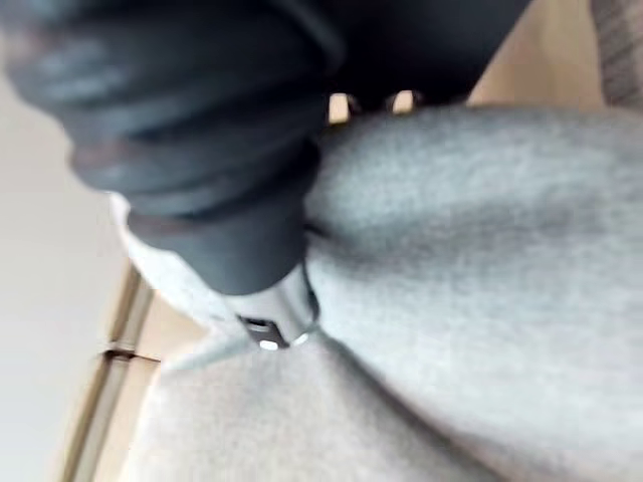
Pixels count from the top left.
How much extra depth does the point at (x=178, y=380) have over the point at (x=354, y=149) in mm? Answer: 49 millimeters.
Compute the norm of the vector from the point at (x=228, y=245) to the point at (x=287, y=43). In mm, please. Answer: 39 millimeters.
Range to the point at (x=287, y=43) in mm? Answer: 49 millimeters.
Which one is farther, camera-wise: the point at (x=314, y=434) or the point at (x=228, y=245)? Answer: The point at (x=314, y=434).
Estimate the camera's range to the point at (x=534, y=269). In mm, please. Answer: 66 millimeters.
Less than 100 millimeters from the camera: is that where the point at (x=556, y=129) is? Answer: Yes.
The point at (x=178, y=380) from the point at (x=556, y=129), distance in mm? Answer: 146 millimeters.
